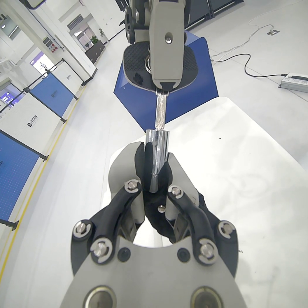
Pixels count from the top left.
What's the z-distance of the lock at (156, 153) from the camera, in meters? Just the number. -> 0.109
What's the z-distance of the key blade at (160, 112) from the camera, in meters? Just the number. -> 0.115
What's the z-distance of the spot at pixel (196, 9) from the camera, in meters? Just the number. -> 2.902
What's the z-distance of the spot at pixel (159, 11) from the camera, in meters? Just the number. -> 0.081
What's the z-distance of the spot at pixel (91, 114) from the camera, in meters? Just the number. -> 3.240
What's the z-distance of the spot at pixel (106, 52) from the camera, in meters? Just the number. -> 6.435
